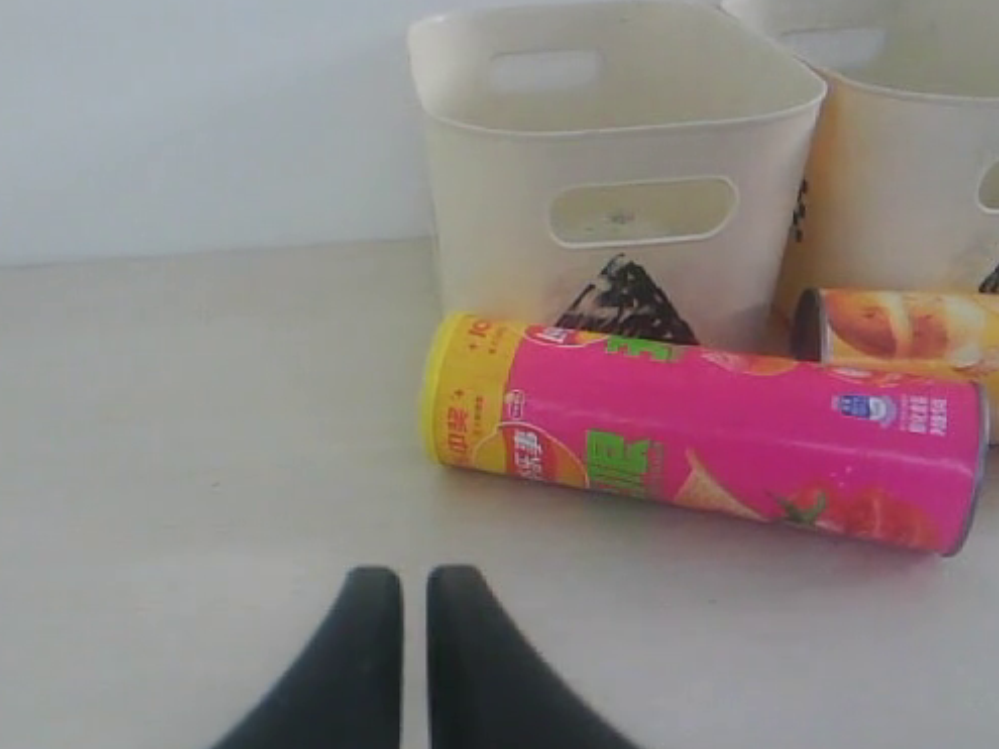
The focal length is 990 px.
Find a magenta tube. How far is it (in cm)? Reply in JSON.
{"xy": [705, 433], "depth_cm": 38.0}
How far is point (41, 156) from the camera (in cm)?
65.3
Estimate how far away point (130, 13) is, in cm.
60.8
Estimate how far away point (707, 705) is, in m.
0.338
